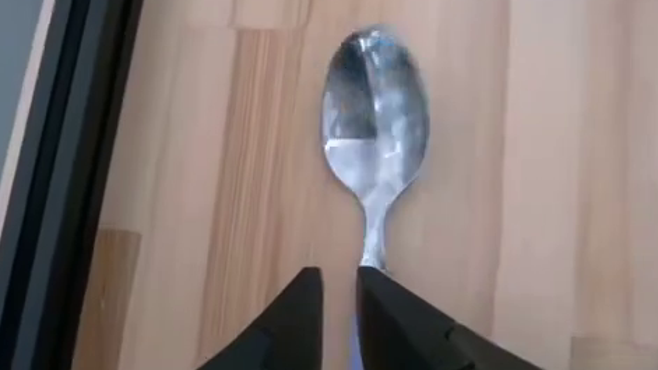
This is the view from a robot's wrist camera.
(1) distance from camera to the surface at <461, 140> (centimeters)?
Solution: about 12.9 cm
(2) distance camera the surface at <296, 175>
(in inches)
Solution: about 5.1 in
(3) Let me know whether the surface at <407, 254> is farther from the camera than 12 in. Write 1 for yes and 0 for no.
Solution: 0
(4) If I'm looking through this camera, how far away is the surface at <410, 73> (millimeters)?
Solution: about 131 mm
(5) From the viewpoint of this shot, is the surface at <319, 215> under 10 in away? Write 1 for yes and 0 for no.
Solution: 1
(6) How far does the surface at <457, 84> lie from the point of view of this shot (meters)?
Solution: about 0.133 m
